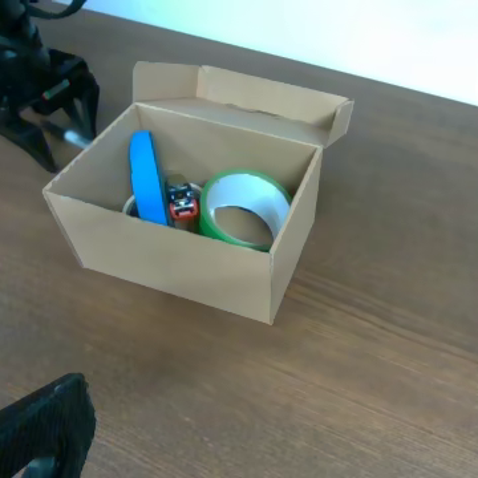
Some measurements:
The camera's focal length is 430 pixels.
the box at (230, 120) forward distance from tips along the tool axis (centimetres): 37
the tape roll at (242, 187) forward distance from tips along the tool axis (centimetres): 33
left or right from the gripper to the box: left
